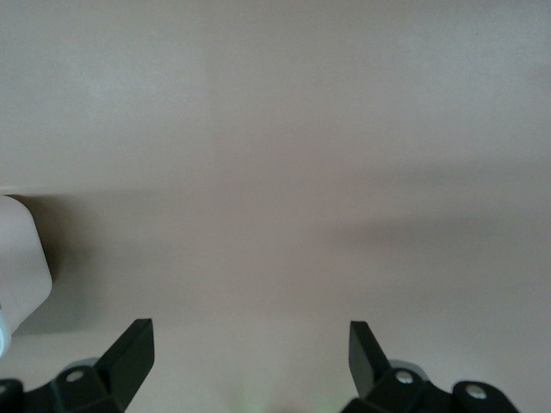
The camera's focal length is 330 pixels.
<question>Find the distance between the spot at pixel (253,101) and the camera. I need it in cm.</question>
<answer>48.8 cm</answer>
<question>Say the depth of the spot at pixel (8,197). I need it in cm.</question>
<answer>51.0 cm</answer>
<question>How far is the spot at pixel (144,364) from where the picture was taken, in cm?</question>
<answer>14.1 cm</answer>
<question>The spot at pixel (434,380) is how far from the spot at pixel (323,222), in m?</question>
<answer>0.385 m</answer>
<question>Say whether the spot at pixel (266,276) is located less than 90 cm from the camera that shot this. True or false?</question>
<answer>true</answer>
